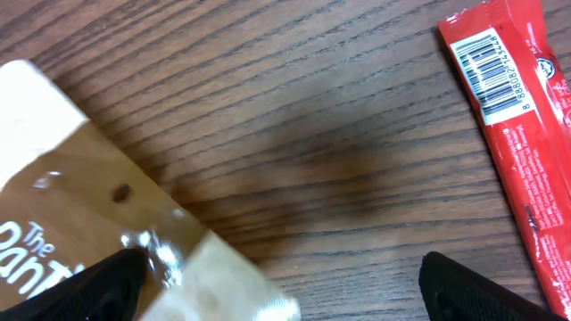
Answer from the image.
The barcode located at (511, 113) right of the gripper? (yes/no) Yes
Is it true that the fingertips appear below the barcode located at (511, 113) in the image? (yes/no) Yes
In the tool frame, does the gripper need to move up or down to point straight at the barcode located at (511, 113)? Up
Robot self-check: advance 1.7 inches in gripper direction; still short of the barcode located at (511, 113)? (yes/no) No
